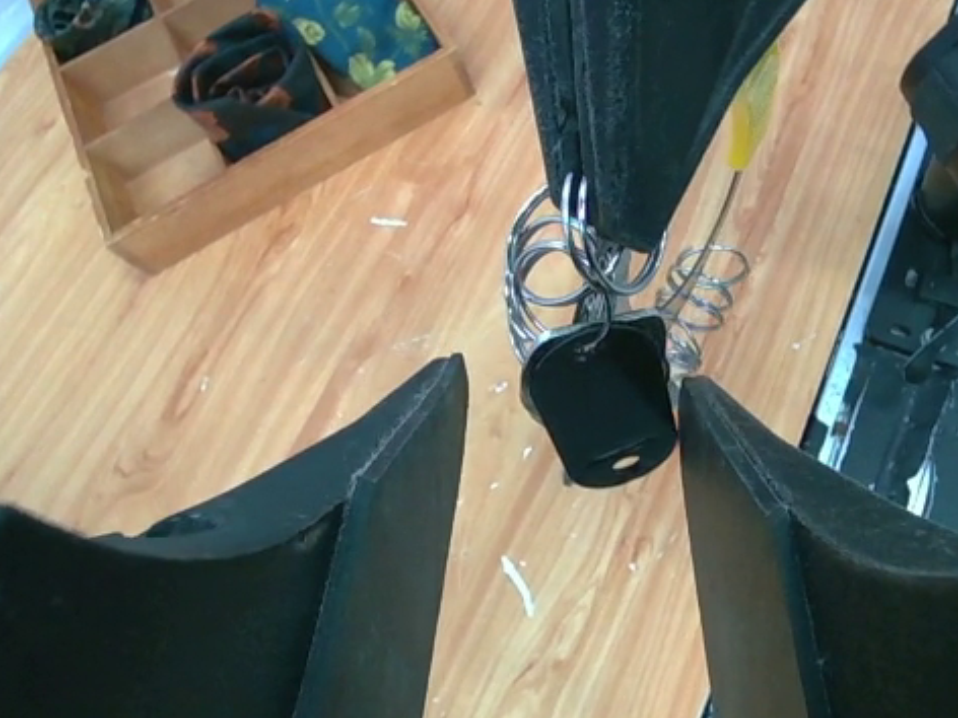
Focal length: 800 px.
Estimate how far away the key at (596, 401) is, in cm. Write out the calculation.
True size ~ 2.3 cm
Opposite edges: (528, 409), (669, 394)
Apparent size = sqrt((669 - 528)**2 + (409 - 394)**2) = 142 px
Distance from the camera = focal length * true size / apparent size = 800 * 2.3 / 142 = 13.0 cm
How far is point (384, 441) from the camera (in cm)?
10.3
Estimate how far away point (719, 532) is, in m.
0.104
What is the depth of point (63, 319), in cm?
54.5
